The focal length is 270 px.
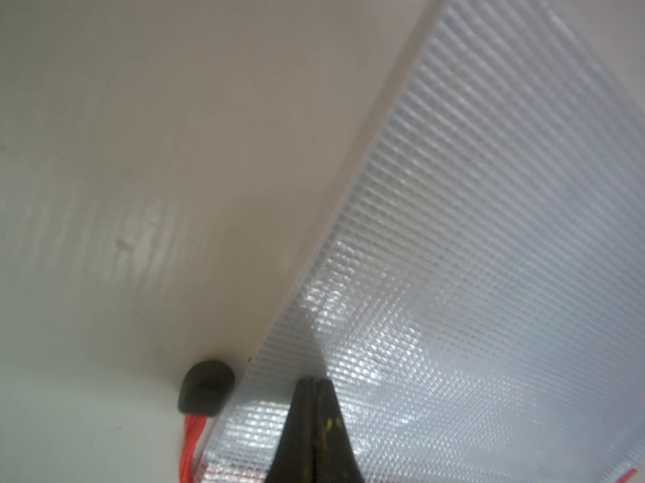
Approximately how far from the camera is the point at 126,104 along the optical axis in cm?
5.6

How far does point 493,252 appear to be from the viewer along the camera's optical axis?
87 millimetres

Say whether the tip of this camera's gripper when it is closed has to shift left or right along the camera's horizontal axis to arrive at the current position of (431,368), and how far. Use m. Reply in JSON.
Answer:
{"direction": "right", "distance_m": 0.044}

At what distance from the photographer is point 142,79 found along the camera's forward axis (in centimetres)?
5.5

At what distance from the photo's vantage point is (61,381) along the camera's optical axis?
0.08m

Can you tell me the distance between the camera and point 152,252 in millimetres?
68

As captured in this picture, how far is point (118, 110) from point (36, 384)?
78 mm

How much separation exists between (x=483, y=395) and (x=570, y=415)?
57 millimetres

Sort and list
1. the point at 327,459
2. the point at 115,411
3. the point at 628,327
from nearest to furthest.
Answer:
the point at 327,459, the point at 115,411, the point at 628,327

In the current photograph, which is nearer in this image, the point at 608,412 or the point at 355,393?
the point at 355,393

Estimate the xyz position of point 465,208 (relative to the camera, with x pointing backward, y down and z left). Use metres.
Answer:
(-0.079, -0.009, -0.041)

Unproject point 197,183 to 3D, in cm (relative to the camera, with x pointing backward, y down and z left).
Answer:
(-6.5, -1.3, 3.0)

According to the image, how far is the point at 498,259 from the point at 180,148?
0.10 m

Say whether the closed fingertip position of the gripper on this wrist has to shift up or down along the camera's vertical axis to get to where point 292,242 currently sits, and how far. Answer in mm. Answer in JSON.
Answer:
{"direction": "up", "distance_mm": 50}

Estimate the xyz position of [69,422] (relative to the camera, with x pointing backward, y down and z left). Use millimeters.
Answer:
(-82, 53, 79)

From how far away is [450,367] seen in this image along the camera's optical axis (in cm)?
10.6

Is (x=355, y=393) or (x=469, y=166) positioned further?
(x=355, y=393)

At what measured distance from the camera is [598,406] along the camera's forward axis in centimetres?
13.5

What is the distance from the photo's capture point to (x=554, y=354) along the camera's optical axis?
4.44 inches

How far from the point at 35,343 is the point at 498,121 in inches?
5.32

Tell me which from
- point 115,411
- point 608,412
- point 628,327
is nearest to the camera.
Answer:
point 115,411

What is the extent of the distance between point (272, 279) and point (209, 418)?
0.05 m

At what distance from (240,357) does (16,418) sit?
0.07m

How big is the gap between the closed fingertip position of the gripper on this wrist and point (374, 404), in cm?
2.6

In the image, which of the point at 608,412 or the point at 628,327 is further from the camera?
the point at 608,412

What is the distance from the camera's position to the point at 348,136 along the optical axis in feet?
0.22

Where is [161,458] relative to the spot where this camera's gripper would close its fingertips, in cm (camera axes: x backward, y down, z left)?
(0.0, 2.3, 5.5)
